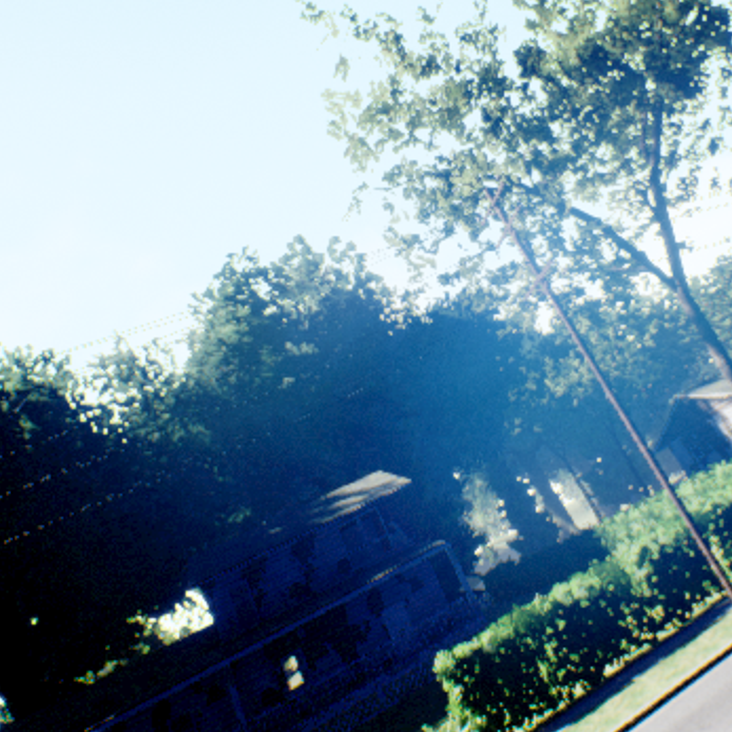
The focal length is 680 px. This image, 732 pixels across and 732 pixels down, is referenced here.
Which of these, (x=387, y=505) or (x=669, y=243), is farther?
(x=387, y=505)

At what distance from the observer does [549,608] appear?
688 inches

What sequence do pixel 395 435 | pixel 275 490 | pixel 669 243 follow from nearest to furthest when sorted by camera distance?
pixel 669 243, pixel 395 435, pixel 275 490

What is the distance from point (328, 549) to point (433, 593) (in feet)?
18.7

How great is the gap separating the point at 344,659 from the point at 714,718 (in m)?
25.3

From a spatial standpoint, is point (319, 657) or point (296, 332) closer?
point (319, 657)

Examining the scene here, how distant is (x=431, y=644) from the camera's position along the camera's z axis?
3300 cm

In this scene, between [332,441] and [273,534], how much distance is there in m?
17.9

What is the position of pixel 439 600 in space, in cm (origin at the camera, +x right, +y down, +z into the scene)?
(393, 1130, 3588)

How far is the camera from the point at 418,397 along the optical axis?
60.4 meters

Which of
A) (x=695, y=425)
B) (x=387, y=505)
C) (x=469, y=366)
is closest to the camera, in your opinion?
(x=387, y=505)

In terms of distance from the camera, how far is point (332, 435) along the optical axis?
55407 millimetres

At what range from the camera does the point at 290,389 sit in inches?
2253

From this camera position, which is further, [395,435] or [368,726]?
[395,435]

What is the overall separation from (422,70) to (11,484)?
40.9m

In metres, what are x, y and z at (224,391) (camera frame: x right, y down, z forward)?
(-12.30, 1.72, 63.90)

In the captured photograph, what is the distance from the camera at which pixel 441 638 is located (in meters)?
33.2

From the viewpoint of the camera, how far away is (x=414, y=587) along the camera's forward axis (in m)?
36.0

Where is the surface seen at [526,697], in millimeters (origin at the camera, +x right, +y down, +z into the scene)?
(3843, 7502, 16857)

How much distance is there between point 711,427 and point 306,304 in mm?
36734

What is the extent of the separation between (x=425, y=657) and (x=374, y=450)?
27.2m

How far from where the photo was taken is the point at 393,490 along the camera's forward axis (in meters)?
36.3

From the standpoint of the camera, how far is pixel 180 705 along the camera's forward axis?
33423 millimetres
